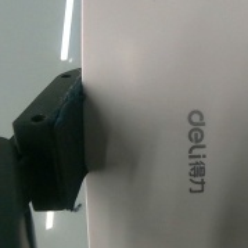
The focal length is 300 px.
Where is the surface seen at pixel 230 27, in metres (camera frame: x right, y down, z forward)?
(0.031, -0.028, 0.082)

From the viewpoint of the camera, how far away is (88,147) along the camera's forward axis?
9.3cm

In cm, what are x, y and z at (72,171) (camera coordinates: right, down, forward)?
(-1.3, 1.2, 8.4)

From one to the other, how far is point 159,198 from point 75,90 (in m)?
0.040

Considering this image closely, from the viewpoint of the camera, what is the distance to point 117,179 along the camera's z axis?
9.1 centimetres

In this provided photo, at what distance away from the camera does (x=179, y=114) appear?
86mm

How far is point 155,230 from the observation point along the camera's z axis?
0.298ft

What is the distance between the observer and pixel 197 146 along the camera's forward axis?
0.086 metres

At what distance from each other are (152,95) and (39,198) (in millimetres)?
41

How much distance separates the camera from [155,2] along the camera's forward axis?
0.086 m

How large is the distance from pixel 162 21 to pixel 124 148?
39 mm

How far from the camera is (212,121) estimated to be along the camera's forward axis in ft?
0.278

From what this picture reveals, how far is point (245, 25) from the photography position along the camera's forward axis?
82 millimetres
